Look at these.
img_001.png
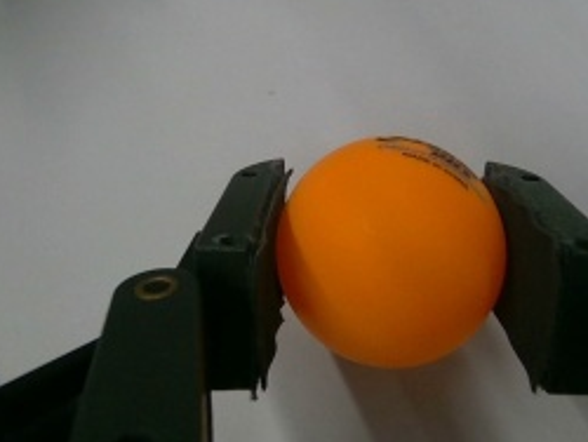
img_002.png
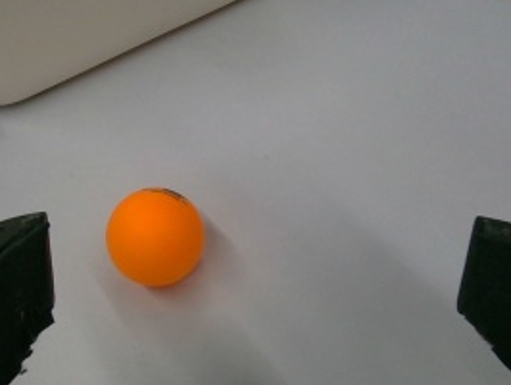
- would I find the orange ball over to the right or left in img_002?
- left
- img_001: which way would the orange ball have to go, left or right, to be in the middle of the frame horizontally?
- left
